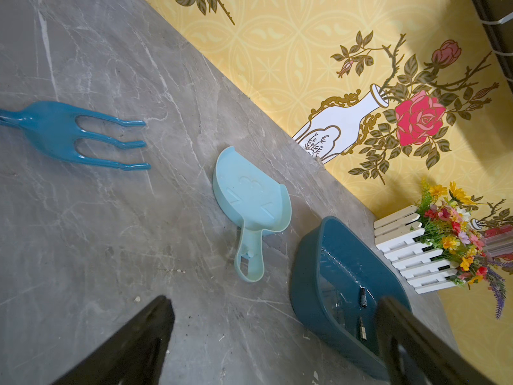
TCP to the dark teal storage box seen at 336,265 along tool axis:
0.242 m
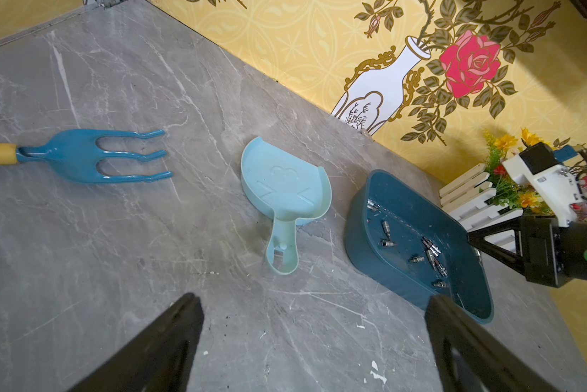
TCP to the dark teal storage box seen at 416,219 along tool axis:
0.304 m
